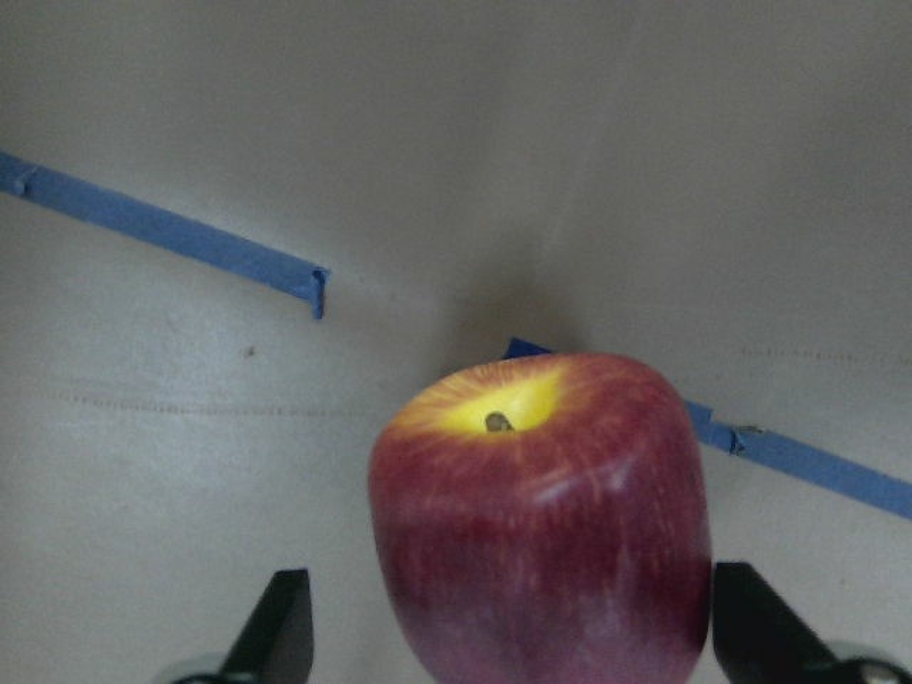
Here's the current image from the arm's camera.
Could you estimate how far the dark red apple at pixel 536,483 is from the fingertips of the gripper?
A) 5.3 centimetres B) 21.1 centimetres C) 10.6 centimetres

A

